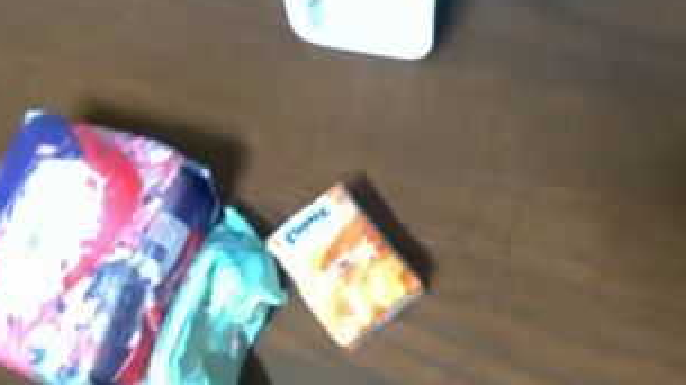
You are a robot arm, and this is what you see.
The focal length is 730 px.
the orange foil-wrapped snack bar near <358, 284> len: 75 mm
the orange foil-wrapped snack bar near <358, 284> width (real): 51 mm
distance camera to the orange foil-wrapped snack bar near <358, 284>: 375 mm
